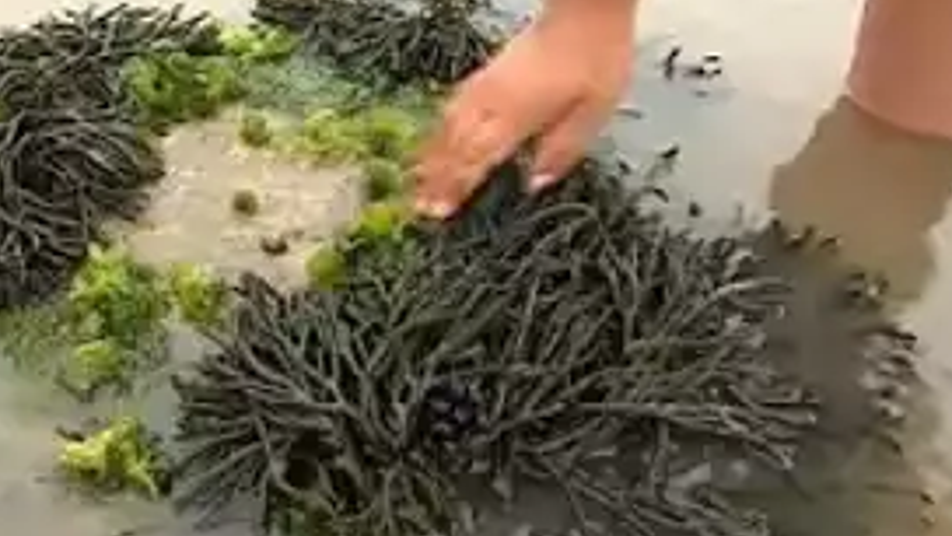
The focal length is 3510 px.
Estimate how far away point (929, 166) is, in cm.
243.2
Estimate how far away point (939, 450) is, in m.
2.201
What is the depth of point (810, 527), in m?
2.134
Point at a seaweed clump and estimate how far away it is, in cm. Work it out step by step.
Position in the image: (551, 429)
Edges: (180, 380), (894, 471)
Size in the image = sqrt((894 - 180)^2 + (471 - 380)^2) = 720 px
Real size: about 44.0 cm
Depth = focal length * real size / size in the image = 3510 * 44.0 / 720 = 214.5 cm
